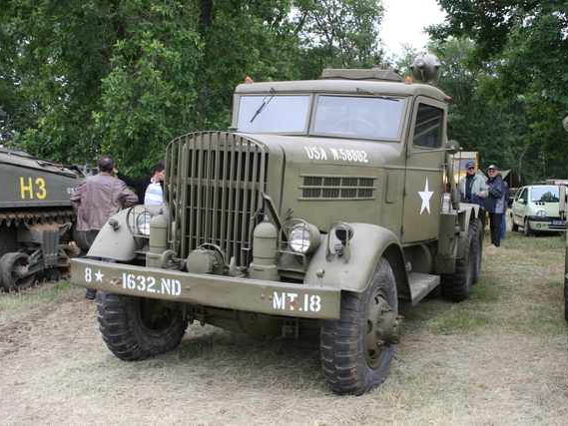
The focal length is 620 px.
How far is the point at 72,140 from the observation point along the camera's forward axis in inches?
494

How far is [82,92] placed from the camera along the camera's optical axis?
12297 mm

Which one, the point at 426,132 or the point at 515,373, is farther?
the point at 426,132

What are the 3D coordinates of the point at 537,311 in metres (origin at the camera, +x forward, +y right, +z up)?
(6.50, 2.67, -1.04)

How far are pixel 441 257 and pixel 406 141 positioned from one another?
1654mm

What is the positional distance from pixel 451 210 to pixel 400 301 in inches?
75.0

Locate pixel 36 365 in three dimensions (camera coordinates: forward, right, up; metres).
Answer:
(4.84, -1.92, -1.18)

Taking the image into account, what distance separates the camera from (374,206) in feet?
16.6

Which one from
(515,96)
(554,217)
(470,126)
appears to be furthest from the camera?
(470,126)

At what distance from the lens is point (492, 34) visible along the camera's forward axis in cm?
1621

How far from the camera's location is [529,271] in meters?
9.19

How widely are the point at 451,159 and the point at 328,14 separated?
27.1m

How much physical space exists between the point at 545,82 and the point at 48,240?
11471 millimetres

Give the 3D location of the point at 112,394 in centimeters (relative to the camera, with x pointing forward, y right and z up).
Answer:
(416, -114, -121)

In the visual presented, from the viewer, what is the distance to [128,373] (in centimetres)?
458

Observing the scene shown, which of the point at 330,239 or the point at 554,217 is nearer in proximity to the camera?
the point at 330,239

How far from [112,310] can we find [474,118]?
4239cm

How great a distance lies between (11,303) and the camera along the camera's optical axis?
7.06m

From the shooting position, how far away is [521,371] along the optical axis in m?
4.58

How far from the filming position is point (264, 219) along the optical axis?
408cm

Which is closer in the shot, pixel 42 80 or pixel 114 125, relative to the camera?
pixel 114 125

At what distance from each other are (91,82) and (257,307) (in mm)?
9939

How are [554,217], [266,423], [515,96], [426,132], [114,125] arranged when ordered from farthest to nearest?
[515,96], [554,217], [114,125], [426,132], [266,423]
